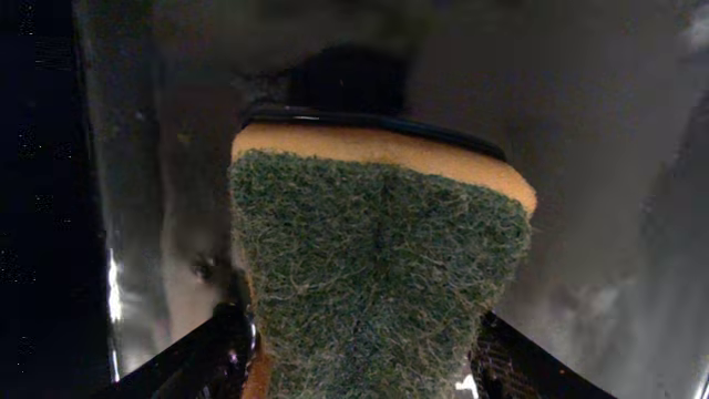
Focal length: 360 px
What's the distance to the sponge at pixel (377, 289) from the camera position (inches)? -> Around 3.1 in.
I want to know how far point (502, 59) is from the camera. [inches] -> Around 3.2 in.
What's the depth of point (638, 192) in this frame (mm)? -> Around 92 mm.
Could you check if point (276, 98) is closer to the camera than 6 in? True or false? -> True.
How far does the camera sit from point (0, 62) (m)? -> Around 0.068 m.
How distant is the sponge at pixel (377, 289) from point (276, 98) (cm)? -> Around 4.9 cm.
